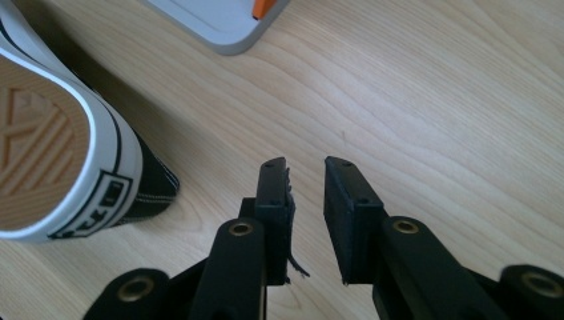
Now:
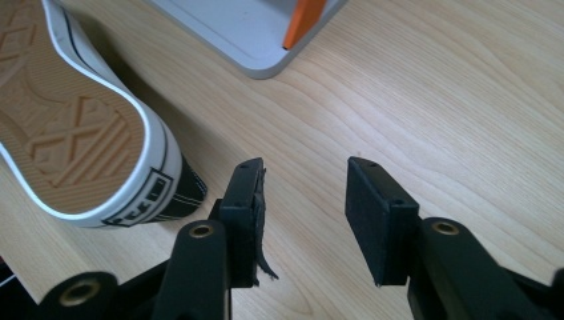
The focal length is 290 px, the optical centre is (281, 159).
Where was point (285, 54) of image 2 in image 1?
[256, 24]
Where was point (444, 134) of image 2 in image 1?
[435, 106]
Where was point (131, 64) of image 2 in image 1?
[82, 45]
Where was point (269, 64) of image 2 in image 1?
[239, 37]
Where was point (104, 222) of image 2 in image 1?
[51, 236]
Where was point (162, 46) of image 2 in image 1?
[117, 22]
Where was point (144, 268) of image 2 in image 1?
[118, 272]
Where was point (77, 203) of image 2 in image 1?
[16, 217]
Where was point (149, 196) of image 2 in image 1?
[104, 202]
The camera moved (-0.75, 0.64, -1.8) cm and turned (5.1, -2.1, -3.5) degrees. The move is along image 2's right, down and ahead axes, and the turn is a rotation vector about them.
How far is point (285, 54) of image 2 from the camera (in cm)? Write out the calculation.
In image 1: (256, 24)
Lens distortion: small
Corrected for the turn = (256, 24) rotated by (-5.1, 2.1, 3.5) degrees = (275, 54)
Disparity in x = 275 - 285 = -10 px
Pixels from centre = 275 - 281 = -6 px
Depth = (focal length · move right - pixels from centre · move ahead) / disparity = (290 · (-0.75) - (-6) · (-1.8)) / (-10) = (-217.5 - 10.8) / (-10) = -228.3 / (-10) = 22.8 cm
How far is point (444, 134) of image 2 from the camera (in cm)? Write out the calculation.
In image 1: (435, 106)
Lens distortion: small
Corrected for the turn = (435, 106) rotated by (-5.1, 2.1, 3.5) degrees = (449, 141)
Disparity in y = 141 - 134 = 7 px, too small to triangulate
Depth ≈ 20.4 cm
